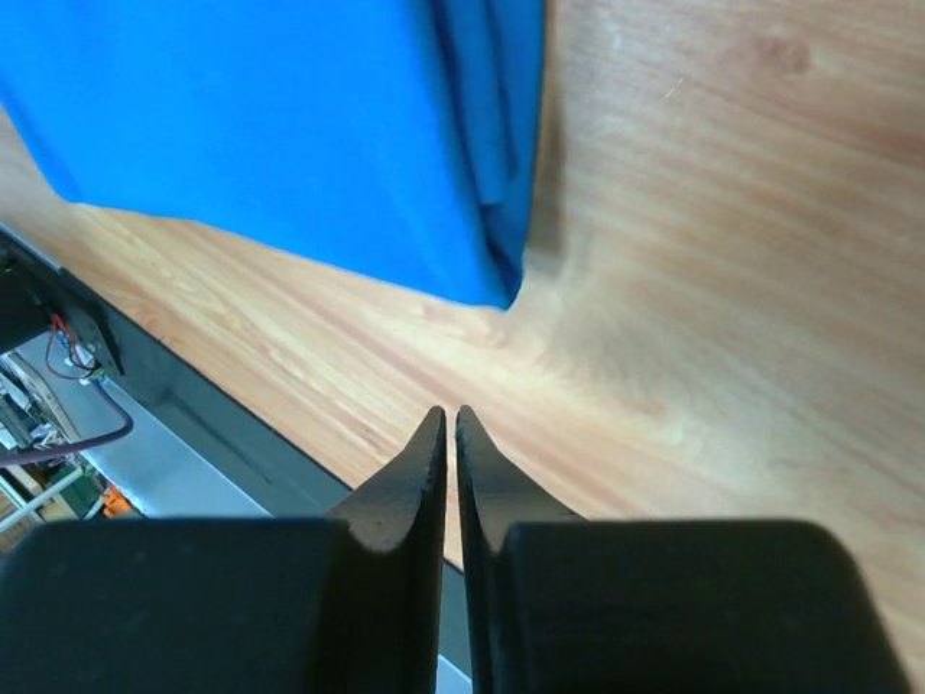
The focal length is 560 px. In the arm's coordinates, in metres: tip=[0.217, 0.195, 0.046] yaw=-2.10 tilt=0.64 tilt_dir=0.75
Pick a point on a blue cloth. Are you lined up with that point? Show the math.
Blue cloth: pixel (354, 136)
Going straight down, the gripper lands at: (520, 350)
Error right in the image ≈ -0.030 m
Error up in the image ≈ 0.068 m
Image right, in the arm's axes = (cos(yaw), sin(yaw)) = (cos(-2.10), sin(-2.10)) = (-0.505, -0.863)
Image up, in the arm's axes = (-sin(yaw), cos(yaw)) = (0.863, -0.505)
Move = error right × image right + error up × image up = -0.030 × (-0.505, -0.863) + 0.068 × (0.863, -0.505) = (0.074, -0.008) m
New position = tip + move = (0.217, 0.195) + (0.074, -0.008) = (0.291, 0.187) m
Distance to move = √(0.074² + (-0.008)²) = 0.074 m
Lined up (within 0.02 m)? 0.074 ≥ 0.02, so no
